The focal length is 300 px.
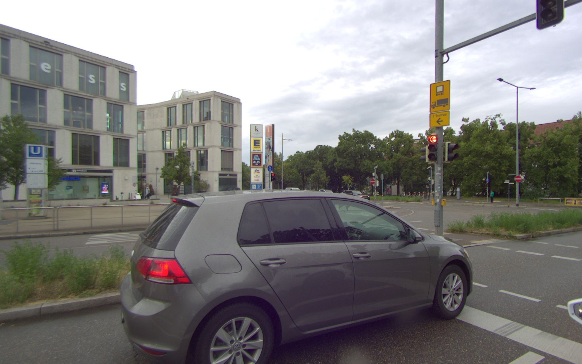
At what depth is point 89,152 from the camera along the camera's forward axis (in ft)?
112

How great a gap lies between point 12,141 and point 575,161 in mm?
66844

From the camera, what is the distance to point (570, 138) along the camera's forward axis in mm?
41183

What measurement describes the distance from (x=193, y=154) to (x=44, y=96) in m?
21.8

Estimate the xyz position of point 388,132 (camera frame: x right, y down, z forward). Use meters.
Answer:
(23.45, -12.27, 73.38)

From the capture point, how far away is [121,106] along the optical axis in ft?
121

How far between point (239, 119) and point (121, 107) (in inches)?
781

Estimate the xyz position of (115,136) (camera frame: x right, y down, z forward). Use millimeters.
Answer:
(-21750, -5648, 36571)

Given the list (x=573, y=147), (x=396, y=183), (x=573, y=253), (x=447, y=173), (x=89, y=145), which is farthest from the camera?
(x=396, y=183)

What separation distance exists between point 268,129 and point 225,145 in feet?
42.9

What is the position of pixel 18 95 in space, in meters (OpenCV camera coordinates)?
(-26.98, -8.36, 29.30)

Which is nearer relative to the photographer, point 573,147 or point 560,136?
point 560,136

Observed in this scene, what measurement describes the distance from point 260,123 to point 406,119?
31223 mm

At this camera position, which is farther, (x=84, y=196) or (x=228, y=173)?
(x=228, y=173)

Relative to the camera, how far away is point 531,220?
11.3 metres

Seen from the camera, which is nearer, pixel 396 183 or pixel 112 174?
pixel 112 174

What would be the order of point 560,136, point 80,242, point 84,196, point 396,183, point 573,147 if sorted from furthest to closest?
point 396,183 → point 573,147 → point 560,136 → point 84,196 → point 80,242

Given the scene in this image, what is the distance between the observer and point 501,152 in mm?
46212

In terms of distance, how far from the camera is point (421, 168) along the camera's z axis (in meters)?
57.0

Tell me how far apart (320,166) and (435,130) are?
24.8 meters

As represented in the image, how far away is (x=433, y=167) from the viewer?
207ft

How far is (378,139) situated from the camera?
6070 centimetres

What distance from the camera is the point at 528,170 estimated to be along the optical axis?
4965 centimetres
